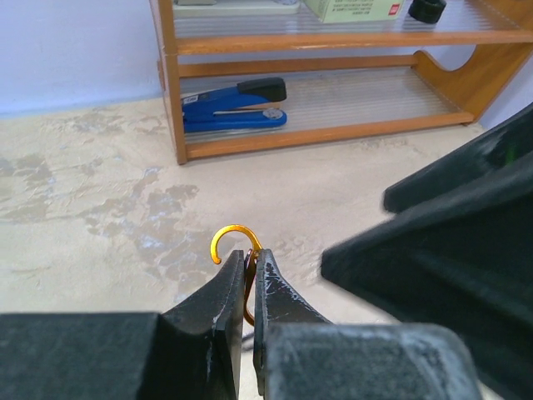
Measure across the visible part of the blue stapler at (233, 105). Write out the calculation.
True size ≈ 5.4 cm
Edge pixels: (232, 87), (236, 128)
Size in pixels = √((236 − 232)² + (128 − 87)²) = 41 px
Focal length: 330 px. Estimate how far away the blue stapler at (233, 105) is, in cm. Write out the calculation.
Depth = focal length × true size ÷ size in pixels = 330 × 5.4 ÷ 41 = 43.5 cm
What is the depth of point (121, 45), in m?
0.443
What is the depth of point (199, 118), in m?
0.433
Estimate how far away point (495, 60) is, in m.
0.483
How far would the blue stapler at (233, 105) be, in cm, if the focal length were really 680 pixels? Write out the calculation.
Depth = focal length × true size ÷ size in pixels = 680 × 5.4 ÷ 41 = 89.6 cm
